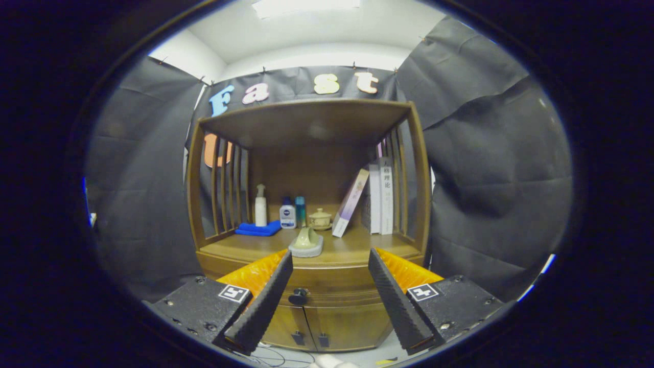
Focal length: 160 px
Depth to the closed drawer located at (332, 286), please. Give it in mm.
273mm
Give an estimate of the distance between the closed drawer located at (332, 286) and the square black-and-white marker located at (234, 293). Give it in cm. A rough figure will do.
28cm
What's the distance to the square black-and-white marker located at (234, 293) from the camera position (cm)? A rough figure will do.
6cm
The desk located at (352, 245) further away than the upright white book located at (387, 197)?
no
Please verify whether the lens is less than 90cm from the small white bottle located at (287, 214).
yes
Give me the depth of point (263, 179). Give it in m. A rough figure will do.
0.63m
